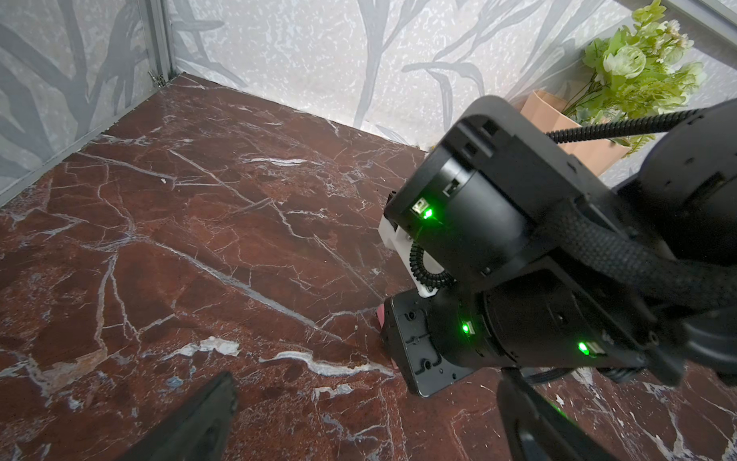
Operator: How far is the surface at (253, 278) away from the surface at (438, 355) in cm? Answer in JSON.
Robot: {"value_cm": 19.9}
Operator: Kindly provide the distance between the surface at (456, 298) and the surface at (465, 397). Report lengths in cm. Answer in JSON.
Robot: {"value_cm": 16.1}
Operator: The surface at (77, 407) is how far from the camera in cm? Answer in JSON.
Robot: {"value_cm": 18.2}
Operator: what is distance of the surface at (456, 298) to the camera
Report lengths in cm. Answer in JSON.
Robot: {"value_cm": 17.6}
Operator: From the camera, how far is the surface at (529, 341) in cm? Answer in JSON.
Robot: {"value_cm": 13.1}
